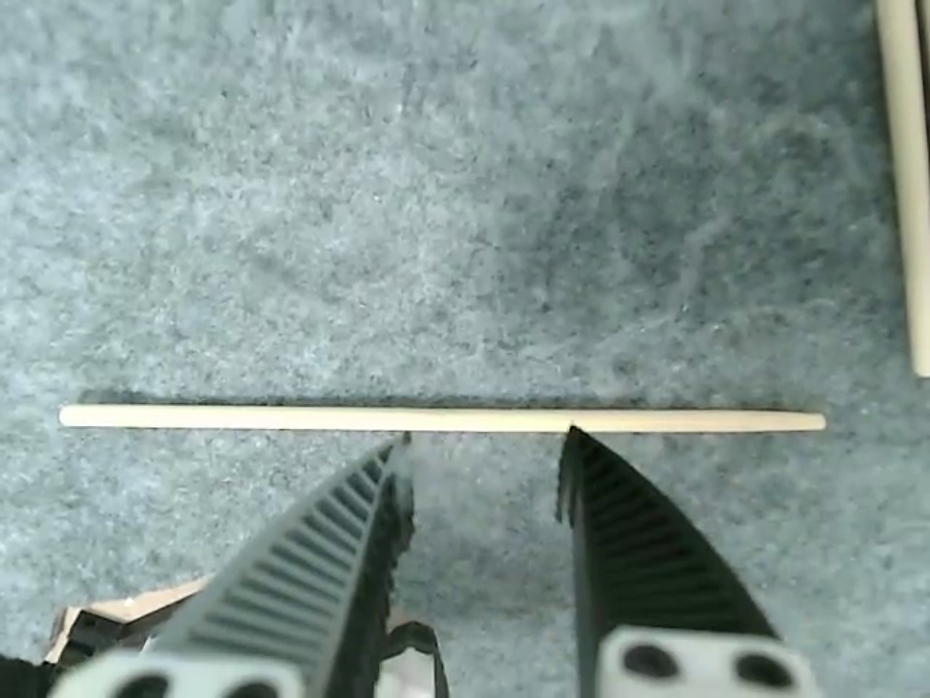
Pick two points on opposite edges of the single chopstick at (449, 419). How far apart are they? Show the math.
Real span: about 20.0 cm
Edge pixels: (60, 416), (826, 423)
Apparent span = sqrt((826 - 60)^2 + (423 - 416)^2) = 766 px
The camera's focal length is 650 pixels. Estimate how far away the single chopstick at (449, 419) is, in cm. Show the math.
Depth = focal length * real span / apparent span = 650 * 20.0 / 766 = 17.0 cm
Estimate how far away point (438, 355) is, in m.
0.164
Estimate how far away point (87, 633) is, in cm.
22.1
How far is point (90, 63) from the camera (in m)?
0.131
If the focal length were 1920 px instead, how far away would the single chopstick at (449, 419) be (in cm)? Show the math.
Depth = focal length * real span / apparent span = 1920 * 20.0 / 766 = 50.1 cm
